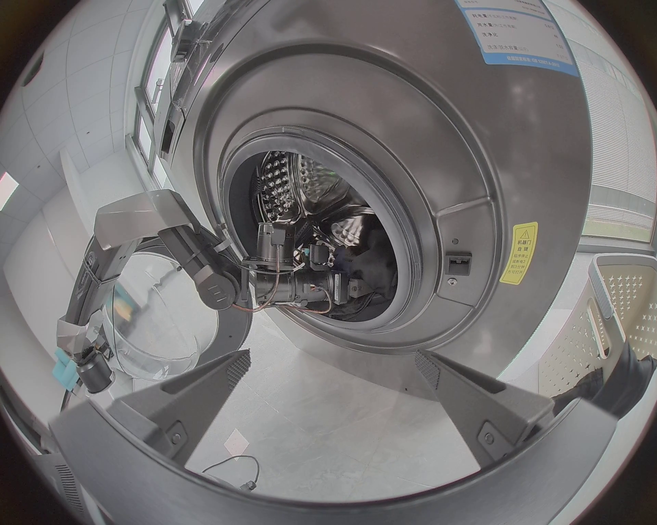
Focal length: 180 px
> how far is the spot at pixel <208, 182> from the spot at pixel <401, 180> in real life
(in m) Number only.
0.295
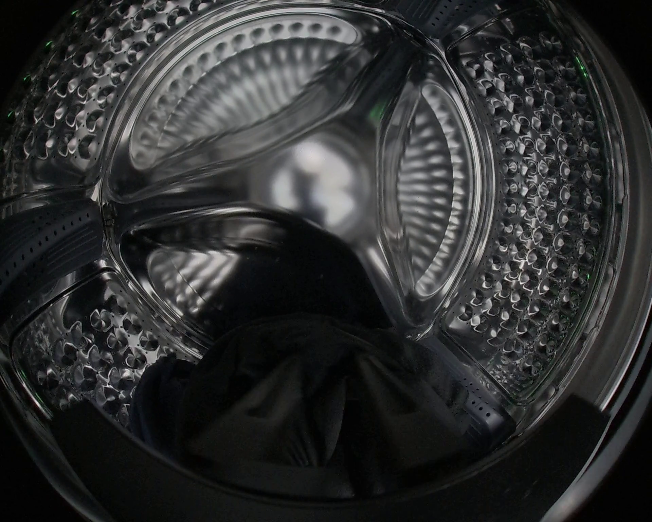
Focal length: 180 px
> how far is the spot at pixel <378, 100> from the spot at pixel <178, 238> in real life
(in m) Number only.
0.230
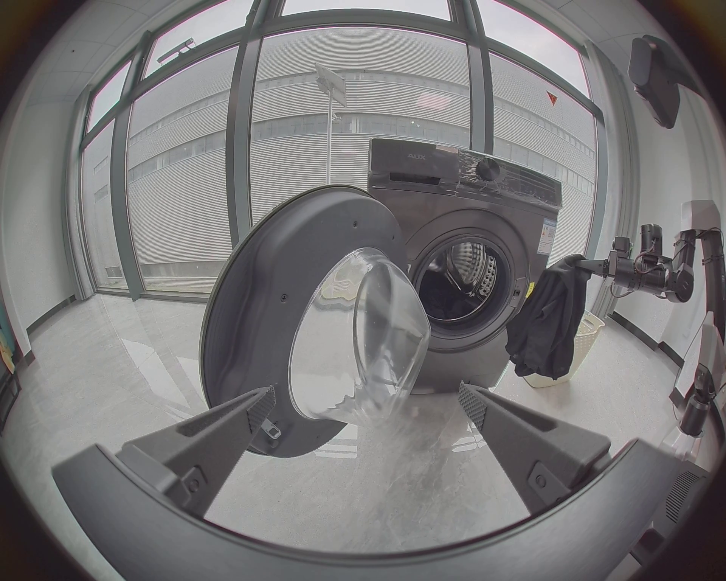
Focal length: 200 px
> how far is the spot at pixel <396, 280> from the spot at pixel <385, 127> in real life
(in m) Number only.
1.116
